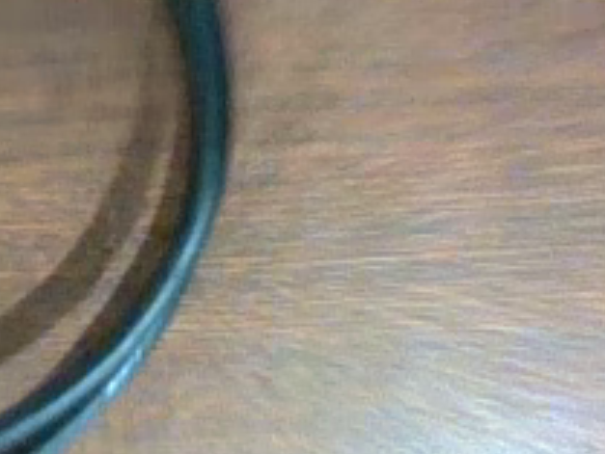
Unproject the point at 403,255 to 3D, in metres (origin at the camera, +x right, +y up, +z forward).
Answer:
(0.019, -0.006, 0.191)

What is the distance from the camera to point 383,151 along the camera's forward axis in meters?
0.189

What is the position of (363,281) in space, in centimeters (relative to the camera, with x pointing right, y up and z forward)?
(1.1, -1.1, 19.0)

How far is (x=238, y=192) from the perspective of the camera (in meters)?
0.185

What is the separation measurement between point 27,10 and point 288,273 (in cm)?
7.2

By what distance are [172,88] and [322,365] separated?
0.204 feet

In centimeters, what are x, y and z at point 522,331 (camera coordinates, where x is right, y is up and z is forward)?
(4.3, -2.1, 19.5)

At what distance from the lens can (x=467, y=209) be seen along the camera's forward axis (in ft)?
0.631

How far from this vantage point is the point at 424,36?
189 millimetres

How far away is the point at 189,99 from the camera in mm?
183

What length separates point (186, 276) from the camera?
183 millimetres

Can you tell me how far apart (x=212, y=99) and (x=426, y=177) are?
45 mm

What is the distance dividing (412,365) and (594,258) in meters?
0.042

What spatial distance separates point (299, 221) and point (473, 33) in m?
0.049

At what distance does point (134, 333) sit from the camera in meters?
0.182

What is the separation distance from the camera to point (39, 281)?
18.0 cm

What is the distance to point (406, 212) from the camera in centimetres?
19.0

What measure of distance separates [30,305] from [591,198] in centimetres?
11.3
